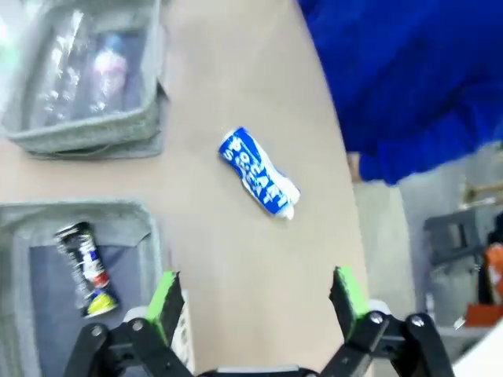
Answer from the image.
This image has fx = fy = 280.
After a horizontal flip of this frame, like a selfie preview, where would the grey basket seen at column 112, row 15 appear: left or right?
right
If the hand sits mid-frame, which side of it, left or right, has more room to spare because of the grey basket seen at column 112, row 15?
right
